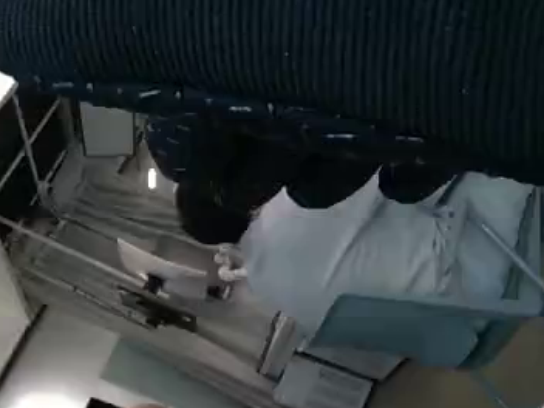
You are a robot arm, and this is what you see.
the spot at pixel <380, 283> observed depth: 53.5 in
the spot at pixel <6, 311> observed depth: 176.8 in
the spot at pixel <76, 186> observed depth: 201.2 in
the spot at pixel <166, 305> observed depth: 162.2 in
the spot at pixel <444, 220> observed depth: 55.6 in
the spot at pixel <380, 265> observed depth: 54.1 in
